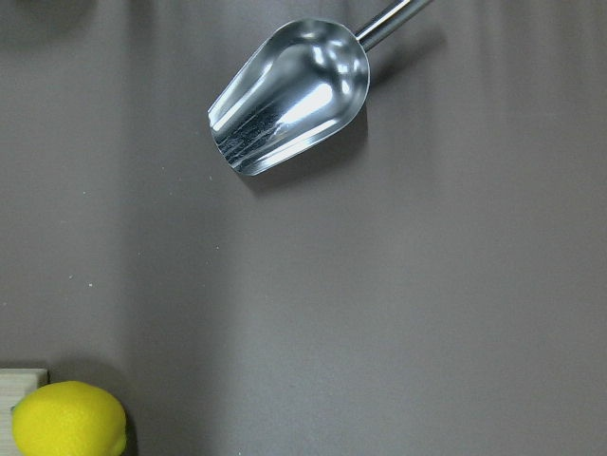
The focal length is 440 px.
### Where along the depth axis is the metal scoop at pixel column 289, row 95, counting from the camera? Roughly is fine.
36 centimeters from the camera.

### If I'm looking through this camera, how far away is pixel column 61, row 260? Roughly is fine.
That's 39 centimeters.

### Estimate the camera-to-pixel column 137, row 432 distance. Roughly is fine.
About 39 centimeters.

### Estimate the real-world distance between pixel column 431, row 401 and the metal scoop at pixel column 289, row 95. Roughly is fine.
About 29 centimeters.

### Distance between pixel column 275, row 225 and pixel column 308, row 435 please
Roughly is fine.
Somewhere around 19 centimeters.

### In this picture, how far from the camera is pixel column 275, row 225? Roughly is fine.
It's roughly 39 centimeters from the lens.

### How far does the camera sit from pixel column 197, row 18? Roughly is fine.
Roughly 40 centimeters.

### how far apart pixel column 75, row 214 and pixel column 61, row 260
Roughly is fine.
approx 4 centimeters

